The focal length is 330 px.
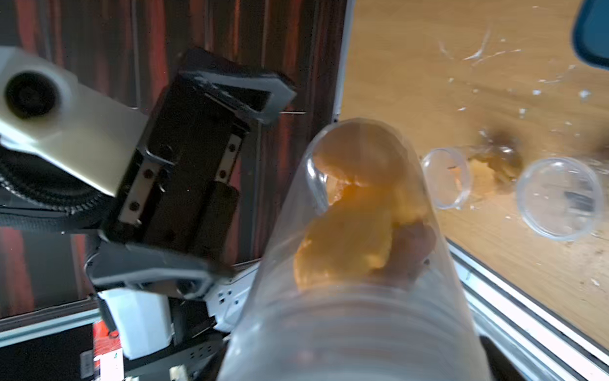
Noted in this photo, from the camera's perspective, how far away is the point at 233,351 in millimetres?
83

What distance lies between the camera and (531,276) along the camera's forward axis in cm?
37.8

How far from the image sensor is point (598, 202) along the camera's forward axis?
0.728ft

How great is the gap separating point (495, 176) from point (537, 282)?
138 millimetres

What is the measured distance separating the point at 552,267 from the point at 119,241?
0.424 m

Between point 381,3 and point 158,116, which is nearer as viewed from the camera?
point 158,116

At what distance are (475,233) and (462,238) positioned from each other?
25 mm

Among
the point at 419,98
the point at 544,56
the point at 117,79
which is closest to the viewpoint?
the point at 544,56

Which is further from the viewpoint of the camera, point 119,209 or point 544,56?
point 544,56

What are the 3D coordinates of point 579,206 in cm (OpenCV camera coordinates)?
(21.7, 1.2, 23.3)

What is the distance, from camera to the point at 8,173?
208 millimetres

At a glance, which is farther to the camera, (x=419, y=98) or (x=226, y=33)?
(x=226, y=33)

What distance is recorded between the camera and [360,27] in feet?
2.041

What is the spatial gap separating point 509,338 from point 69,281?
0.761m

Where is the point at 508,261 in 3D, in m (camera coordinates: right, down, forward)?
(0.268, 0.087, 0.404)

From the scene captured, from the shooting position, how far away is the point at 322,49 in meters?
0.732

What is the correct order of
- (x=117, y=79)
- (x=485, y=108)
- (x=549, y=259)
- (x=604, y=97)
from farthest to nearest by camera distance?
(x=117, y=79)
(x=485, y=108)
(x=549, y=259)
(x=604, y=97)

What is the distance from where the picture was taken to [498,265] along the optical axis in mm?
416

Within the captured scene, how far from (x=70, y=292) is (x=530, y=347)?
0.787 metres

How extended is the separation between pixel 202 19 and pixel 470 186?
1.777ft

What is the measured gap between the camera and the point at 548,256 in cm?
35.8

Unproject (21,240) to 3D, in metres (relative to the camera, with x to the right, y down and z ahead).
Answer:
(-0.471, 0.076, 0.640)

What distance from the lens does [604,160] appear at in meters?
0.297
